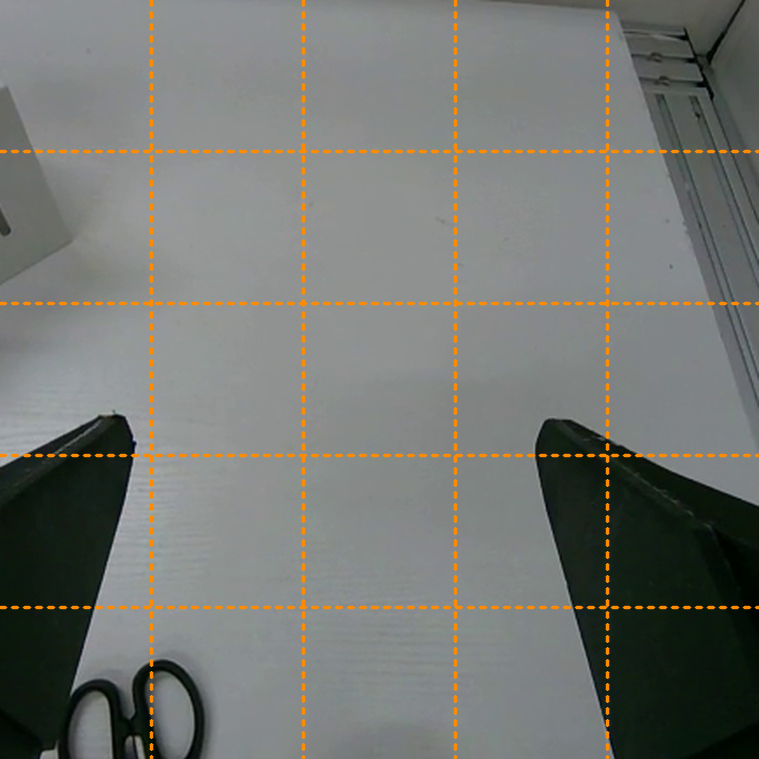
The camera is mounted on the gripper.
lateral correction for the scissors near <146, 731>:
left
